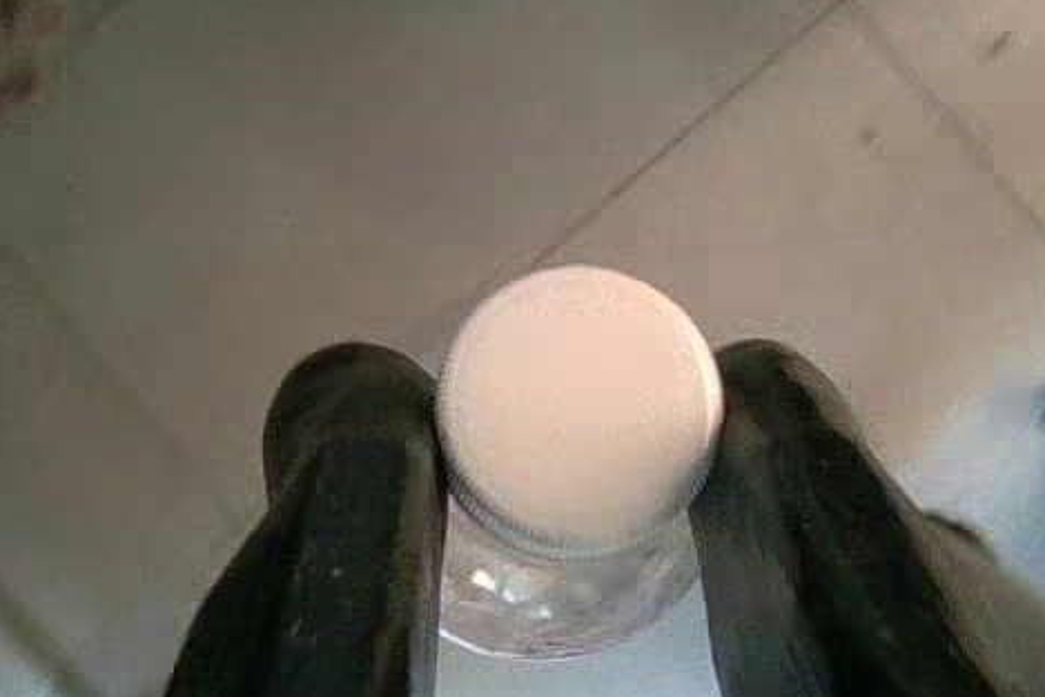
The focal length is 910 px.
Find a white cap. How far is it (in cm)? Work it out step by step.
Pixel: (580, 390)
Opposite edges: (532, 548), (623, 275)
Apparent size = √((623 - 532)² + (548 - 275)²) = 288 px
True size ≈ 2.9 cm
Depth = focal length · true size / apparent size = 910 · 2.9 / 288 = 9.2 cm
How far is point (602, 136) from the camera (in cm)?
64.7
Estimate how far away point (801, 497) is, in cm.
7.1
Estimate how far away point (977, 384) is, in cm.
62.2
